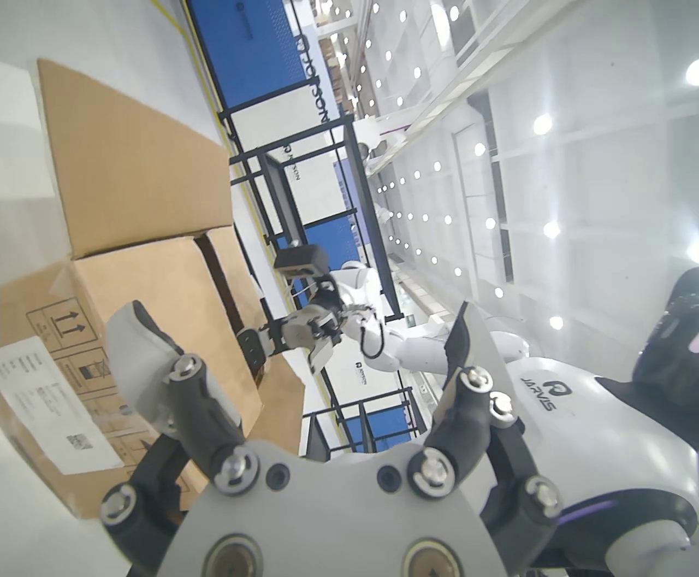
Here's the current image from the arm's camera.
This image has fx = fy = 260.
Q: Give me the range from the camera to the spot at pixel column 273, row 52.
a: 2.63 m
b: 1.70 m
A: a
Q: Let me know the depth of the spot at pixel column 260, row 116.
a: 18.96 m
b: 2.83 m
c: 10.05 m
d: 5.33 m
A: b
Q: depth of the spot at pixel column 239, row 33
a: 2.56 m
b: 13.00 m
c: 4.40 m
d: 7.56 m
A: a
Q: Distance of the spot at pixel column 422, row 268 from the lens?
a: 6.73 m
b: 4.53 m
A: a
